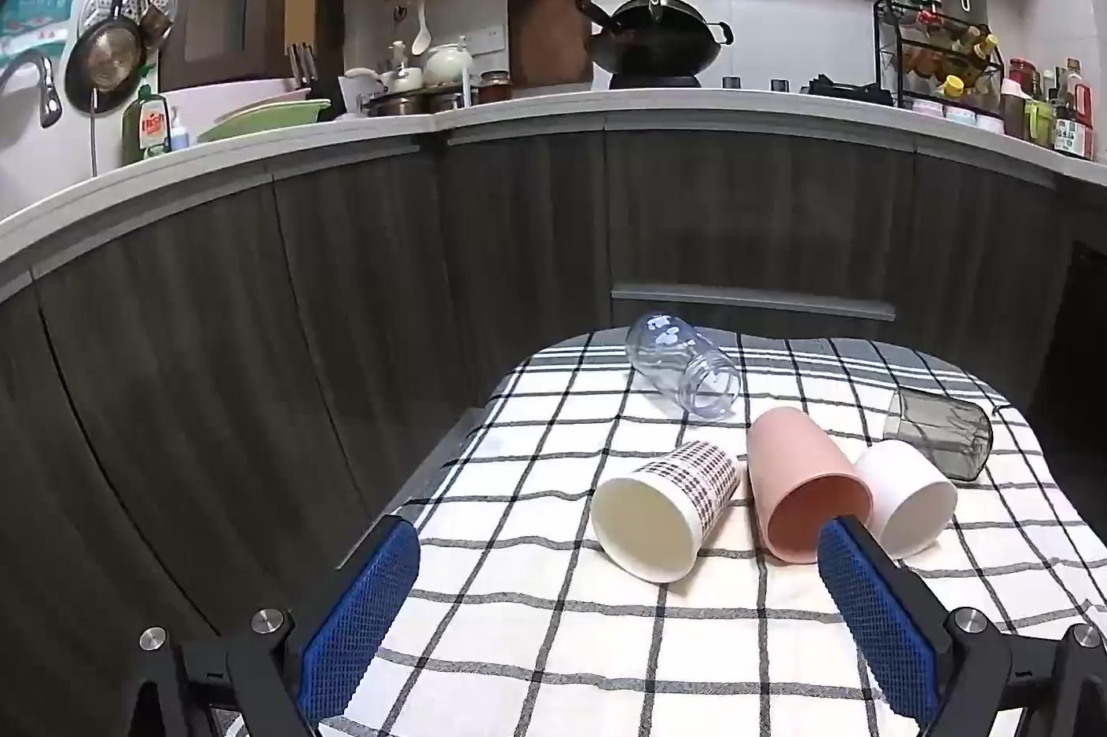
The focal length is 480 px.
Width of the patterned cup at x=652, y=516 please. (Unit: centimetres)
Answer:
It's about 6.3 centimetres across.
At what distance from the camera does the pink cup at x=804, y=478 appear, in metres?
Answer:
It's 0.257 metres away.
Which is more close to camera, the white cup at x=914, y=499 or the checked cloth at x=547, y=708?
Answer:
The checked cloth is nearer.
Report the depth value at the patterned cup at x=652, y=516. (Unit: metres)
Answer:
Estimated at 0.263 metres.
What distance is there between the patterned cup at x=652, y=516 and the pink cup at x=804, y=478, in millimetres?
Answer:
90 millimetres or so.
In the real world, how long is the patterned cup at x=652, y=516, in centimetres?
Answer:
About 9.1 centimetres, I think.
